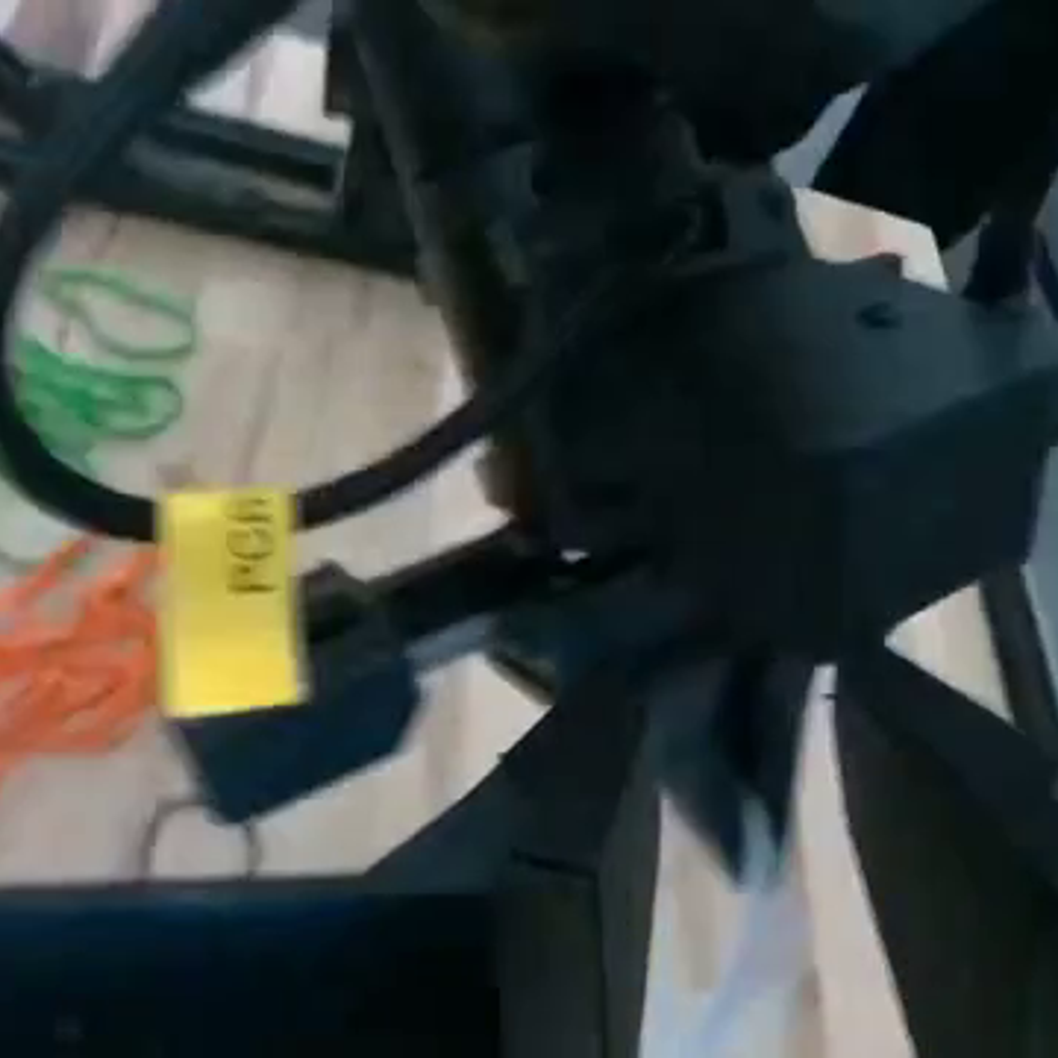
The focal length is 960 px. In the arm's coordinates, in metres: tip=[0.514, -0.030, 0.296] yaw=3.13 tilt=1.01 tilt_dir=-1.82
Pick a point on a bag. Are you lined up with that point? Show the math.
Bag: pixel (762, 936)
Spot straight below the gripper: (407, 1027)
Offset right in the image ≈ 0.145 m
Offset up in the image ≈ 0.043 m
Image right, in the arm's axes = (cos(yaw), sin(yaw)) = (cos(3.13), sin(3.13)) = (-1.000, 0.012)
Image up, in the arm's axes = (-sin(yaw), cos(yaw)) = (-0.012, -1.000)
Move = offset right × image right + offset up × image up = 0.145 × (-1.000, 0.012) + 0.043 × (-0.012, -1.000) = (-0.146, -0.041) m
Target = tip + move = (0.514, -0.030) + (-0.146, -0.041) = (0.368, -0.071) m
Distance to move = √((-0.146)² + (-0.041)²) = 0.152 m
Lined up (within 0.02 m)? 0.152 ≥ 0.02, so no
